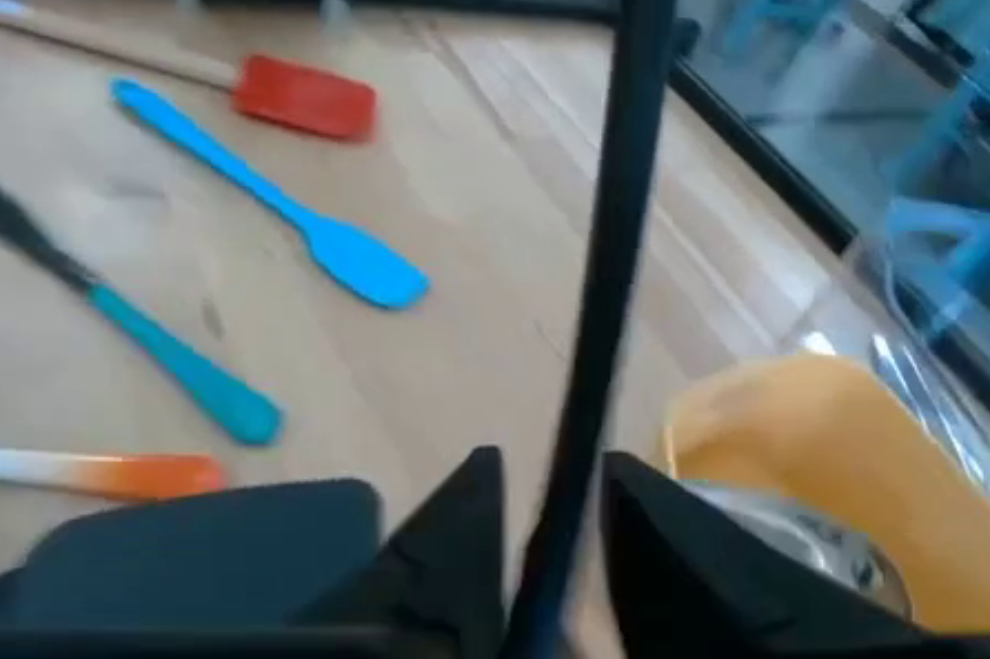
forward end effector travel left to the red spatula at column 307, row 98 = 0.379 meters
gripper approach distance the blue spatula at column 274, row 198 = 0.292 meters
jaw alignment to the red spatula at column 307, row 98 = Left by 0.126 meters; up by 0.052 meters
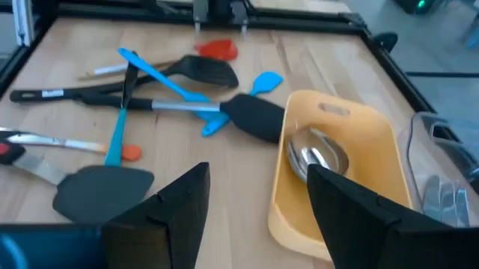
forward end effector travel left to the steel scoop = 0.194 meters
